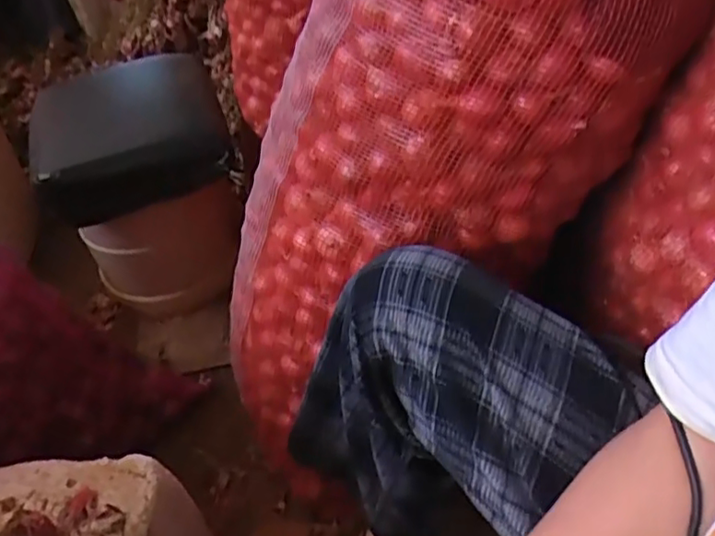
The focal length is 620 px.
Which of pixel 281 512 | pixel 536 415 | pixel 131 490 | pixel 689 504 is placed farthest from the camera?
pixel 281 512

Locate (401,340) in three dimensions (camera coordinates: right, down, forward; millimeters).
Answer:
(35, 57, 487)

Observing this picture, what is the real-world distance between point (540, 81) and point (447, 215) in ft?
0.487

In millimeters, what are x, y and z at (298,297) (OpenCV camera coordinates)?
(-68, 33, 708)

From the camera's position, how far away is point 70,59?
1618 millimetres

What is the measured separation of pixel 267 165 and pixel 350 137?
167 mm

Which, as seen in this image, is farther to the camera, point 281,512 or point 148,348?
point 148,348

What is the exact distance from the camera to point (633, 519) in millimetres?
371

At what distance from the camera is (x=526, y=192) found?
578 millimetres

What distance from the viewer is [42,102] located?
1.097 m

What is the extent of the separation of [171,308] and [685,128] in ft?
3.249

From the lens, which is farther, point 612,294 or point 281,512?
point 281,512

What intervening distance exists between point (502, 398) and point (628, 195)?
32.8 centimetres

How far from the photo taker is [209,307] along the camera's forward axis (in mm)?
1349

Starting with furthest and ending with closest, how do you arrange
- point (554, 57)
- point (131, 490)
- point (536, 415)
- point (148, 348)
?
point (148, 348) > point (131, 490) > point (554, 57) > point (536, 415)

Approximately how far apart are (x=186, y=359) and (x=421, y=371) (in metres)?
0.799

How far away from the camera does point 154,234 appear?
3.728 ft

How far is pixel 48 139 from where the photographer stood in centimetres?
100.2

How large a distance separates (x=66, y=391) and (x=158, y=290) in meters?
0.457

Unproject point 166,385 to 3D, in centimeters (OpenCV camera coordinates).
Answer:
(-31.3, 19.2, 101.0)

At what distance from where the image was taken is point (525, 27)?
1.605 ft

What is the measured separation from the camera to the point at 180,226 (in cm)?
116.3

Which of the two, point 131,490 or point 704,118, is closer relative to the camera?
point 704,118
